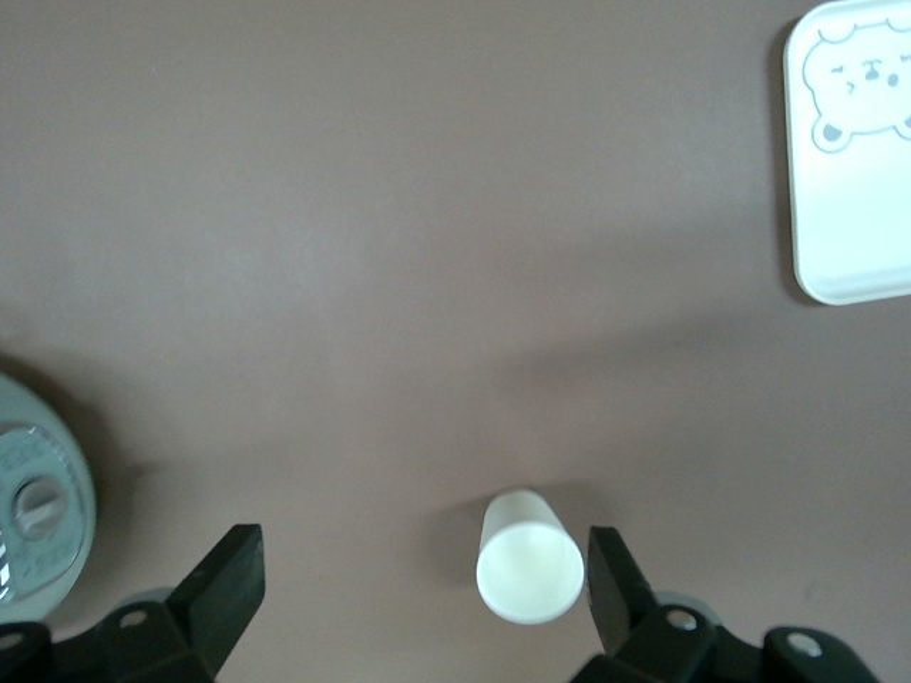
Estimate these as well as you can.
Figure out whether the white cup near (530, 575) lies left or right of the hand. Right.
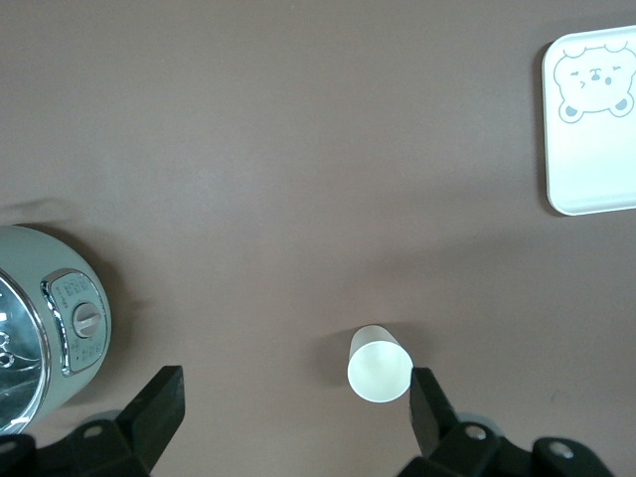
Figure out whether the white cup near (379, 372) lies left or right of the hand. Right.
